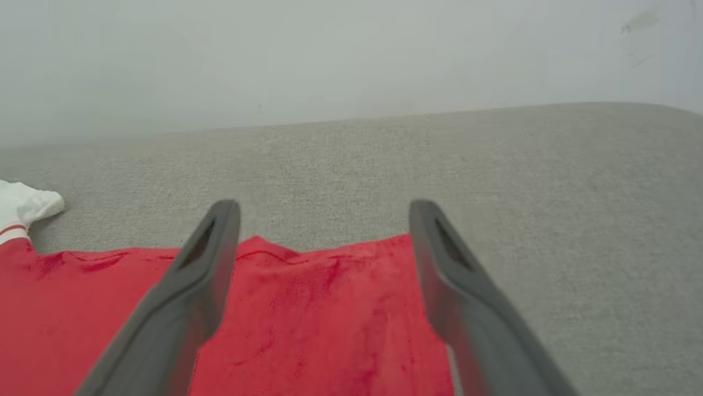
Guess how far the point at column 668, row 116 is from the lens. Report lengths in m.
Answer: About 0.401 m from the camera.
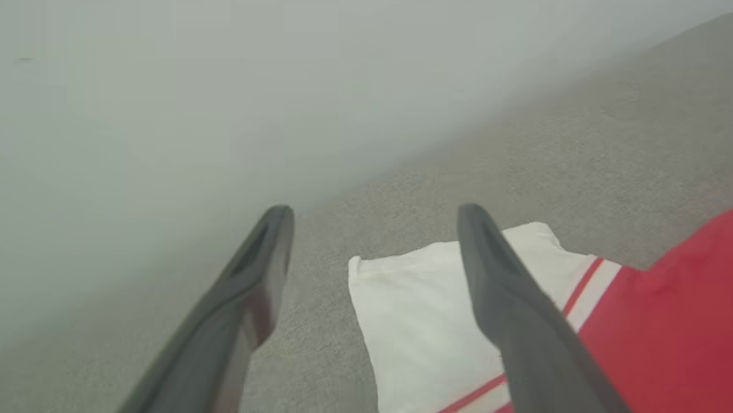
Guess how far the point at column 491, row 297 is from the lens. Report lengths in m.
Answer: About 0.080 m from the camera.
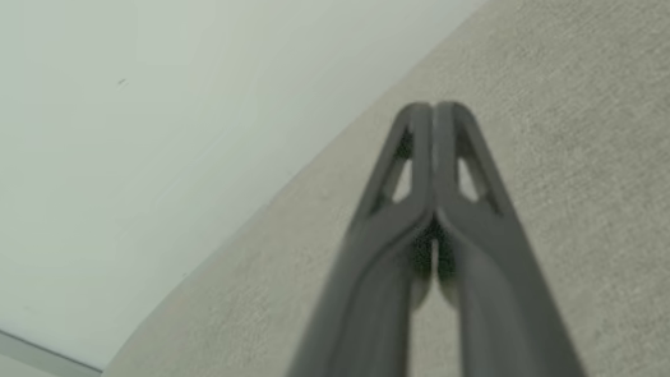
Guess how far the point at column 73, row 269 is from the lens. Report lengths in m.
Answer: About 1.005 m from the camera.
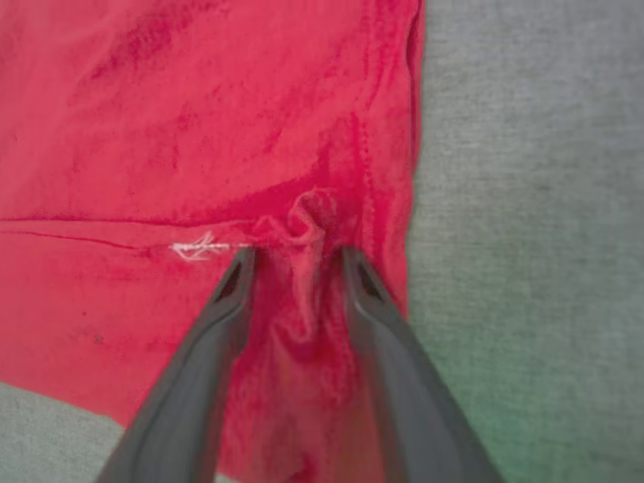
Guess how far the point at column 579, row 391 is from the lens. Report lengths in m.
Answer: About 0.088 m from the camera.
